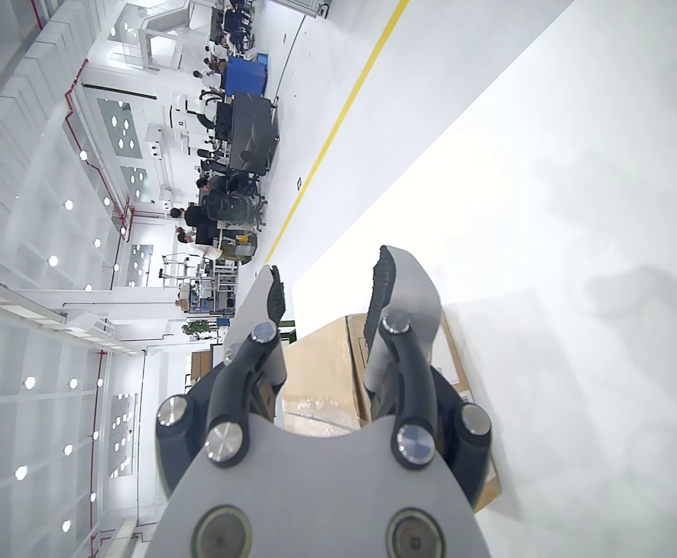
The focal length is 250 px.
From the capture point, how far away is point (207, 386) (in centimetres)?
7.5

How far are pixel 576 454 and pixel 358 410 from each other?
0.216 m

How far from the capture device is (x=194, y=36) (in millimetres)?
4373

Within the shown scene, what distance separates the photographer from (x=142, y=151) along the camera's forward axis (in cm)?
587.2

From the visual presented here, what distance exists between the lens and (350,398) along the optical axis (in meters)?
0.277

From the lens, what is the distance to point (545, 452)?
235mm

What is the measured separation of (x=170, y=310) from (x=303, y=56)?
574.7 cm

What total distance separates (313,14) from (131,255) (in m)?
6.727

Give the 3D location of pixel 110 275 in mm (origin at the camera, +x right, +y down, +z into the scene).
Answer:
(-5487, 191, 6144)

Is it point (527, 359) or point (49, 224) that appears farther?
point (49, 224)

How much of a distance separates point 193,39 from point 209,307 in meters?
5.367

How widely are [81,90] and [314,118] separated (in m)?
5.711

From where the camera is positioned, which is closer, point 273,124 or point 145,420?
point 273,124

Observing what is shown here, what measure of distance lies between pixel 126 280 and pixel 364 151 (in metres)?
7.116

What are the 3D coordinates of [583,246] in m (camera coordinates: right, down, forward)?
(0.234, -0.020, 0.212)

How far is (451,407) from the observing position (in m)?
0.069

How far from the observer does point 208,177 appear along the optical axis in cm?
394.6

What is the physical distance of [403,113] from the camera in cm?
135.5

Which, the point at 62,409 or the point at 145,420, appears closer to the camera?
the point at 62,409

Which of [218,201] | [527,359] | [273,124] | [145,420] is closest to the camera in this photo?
[527,359]

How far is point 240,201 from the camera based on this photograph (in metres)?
3.816

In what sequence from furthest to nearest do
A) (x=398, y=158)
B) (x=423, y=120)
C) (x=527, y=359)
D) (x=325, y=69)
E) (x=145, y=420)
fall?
(x=145, y=420)
(x=325, y=69)
(x=398, y=158)
(x=423, y=120)
(x=527, y=359)

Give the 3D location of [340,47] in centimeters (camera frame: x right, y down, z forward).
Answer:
(10.7, -181.6, 197.8)
